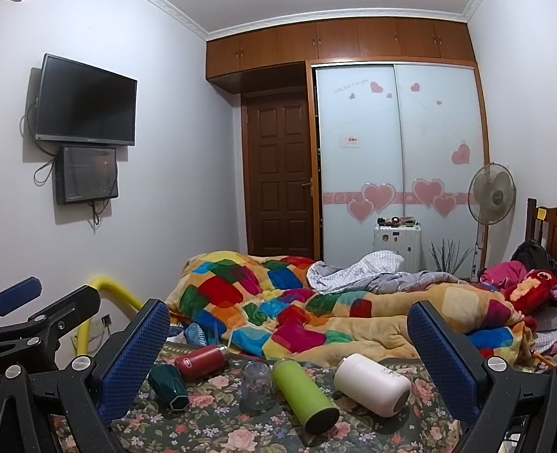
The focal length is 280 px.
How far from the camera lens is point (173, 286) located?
2.081m

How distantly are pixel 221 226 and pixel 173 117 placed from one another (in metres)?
1.249

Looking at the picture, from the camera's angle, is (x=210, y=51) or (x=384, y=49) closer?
(x=384, y=49)

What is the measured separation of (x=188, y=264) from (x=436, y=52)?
255.8cm

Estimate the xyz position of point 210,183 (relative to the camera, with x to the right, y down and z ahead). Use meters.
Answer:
(-0.661, -0.419, 2.683)

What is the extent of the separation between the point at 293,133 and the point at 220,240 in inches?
54.11

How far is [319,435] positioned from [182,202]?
211.4 cm

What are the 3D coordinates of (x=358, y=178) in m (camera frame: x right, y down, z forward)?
(0.668, -0.398, 2.277)

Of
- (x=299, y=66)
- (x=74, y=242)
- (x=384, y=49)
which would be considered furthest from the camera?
(x=299, y=66)

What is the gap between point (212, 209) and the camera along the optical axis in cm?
272.3

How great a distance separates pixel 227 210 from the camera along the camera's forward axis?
3.035 meters

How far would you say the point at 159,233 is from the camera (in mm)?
1929

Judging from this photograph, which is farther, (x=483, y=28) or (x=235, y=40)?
(x=235, y=40)

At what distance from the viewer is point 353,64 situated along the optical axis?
82.67 inches

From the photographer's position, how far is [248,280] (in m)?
1.188

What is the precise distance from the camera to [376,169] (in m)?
2.217

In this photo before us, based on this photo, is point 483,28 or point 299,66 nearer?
point 483,28

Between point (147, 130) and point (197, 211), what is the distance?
89.7 cm

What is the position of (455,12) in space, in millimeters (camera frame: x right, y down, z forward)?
(1607, -1970, 1650)

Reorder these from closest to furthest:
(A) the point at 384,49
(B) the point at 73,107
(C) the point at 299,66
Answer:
(B) the point at 73,107
(A) the point at 384,49
(C) the point at 299,66

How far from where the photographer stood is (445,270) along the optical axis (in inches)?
82.23

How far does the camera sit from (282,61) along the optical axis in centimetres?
225.2

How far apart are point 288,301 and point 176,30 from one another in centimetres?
232.3
